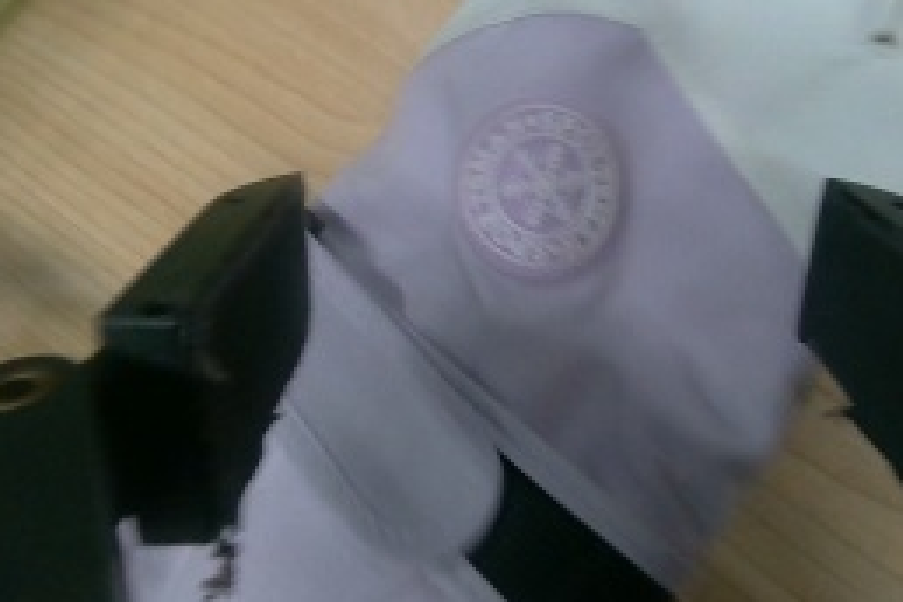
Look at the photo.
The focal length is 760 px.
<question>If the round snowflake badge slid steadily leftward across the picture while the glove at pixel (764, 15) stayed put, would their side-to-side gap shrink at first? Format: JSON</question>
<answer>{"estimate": "no"}</answer>
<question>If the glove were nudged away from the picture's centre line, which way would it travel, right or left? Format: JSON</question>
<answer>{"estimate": "right"}</answer>
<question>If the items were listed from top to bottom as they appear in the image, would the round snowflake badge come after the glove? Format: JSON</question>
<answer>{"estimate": "yes"}</answer>
